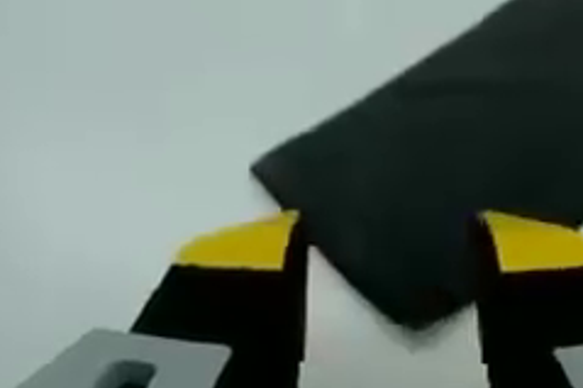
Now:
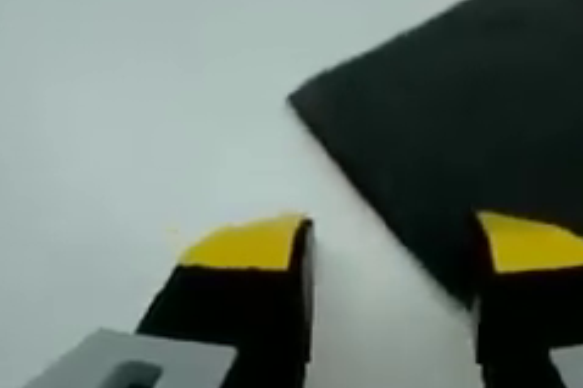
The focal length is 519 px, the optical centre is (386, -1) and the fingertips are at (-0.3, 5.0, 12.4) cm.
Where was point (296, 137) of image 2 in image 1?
[261, 201]
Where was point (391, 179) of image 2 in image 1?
[359, 230]
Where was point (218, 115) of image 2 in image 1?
[190, 179]
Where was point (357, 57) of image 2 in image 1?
[318, 126]
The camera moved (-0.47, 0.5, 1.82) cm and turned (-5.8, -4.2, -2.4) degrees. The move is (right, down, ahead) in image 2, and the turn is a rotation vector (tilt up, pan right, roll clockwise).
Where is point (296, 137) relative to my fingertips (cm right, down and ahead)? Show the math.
Match in image 1: (261, 201)
Lens distortion: too large to triangulate
Depth by eye ~ 15.3 cm
Right of the camera ~ -2.8 cm
Down from the camera ~ 4.2 cm
Offset = (right, down, depth) - fingertips = (-2.8, 4.2, 15.3) - (-0.3, 5.0, 12.4) = (-2.5, -0.8, 2.9) cm
Is that point where the fingertips would close? no
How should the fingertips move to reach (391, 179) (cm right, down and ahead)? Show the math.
Match in image 1: (359, 230)
Lens distortion: too large to triangulate
Depth by eye ~ 14.0 cm
Right of the camera ~ 0.1 cm
Down from the camera ~ 5.1 cm
Offset = (right, down, depth) - fingertips = (0.1, 5.1, 14.0) - (-0.3, 5.0, 12.4) = (0.4, 0.1, 1.6) cm
Is that point where the fingertips would close? no
